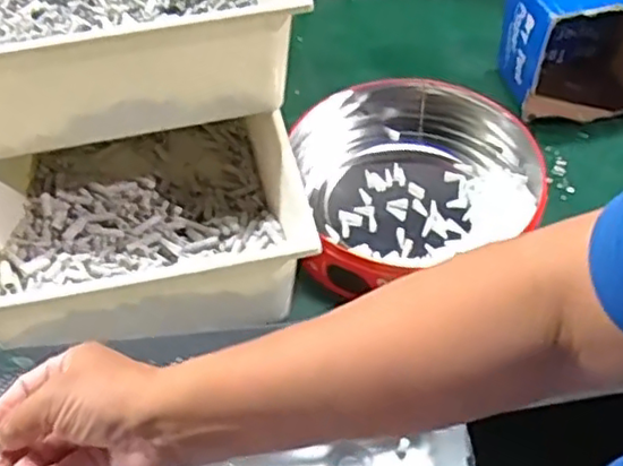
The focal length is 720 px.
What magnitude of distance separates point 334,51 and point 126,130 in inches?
13.70

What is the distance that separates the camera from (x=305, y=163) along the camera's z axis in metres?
0.735

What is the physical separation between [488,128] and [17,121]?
0.468 metres

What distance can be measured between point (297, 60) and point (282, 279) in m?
0.382

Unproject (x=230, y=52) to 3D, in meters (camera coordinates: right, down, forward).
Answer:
(-0.064, -0.144, 0.569)

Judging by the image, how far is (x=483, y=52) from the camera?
33.85 inches

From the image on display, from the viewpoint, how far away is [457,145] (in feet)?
2.473

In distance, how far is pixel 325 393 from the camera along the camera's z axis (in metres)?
0.338

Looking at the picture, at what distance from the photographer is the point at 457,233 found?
2.231 ft

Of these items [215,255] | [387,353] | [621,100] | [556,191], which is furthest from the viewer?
[621,100]

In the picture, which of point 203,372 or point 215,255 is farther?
point 215,255

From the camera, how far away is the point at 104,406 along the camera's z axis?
0.349 metres

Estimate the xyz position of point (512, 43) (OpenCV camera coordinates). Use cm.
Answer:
(21.6, -20.4, 77.3)

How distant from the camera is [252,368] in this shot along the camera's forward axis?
34.6 centimetres

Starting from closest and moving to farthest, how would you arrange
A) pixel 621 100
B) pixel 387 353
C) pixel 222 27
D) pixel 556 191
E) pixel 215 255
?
pixel 387 353
pixel 222 27
pixel 215 255
pixel 556 191
pixel 621 100

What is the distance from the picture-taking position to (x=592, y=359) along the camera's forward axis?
311 mm

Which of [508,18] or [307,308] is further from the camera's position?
[508,18]

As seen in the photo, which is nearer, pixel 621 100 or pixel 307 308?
pixel 307 308

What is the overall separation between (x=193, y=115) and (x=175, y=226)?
0.337ft

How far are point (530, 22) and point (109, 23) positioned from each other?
1.373ft

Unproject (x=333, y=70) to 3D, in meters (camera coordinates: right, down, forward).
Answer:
(0.027, -0.197, 0.868)

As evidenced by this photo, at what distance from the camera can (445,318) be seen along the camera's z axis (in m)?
0.330

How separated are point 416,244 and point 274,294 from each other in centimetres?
15.2
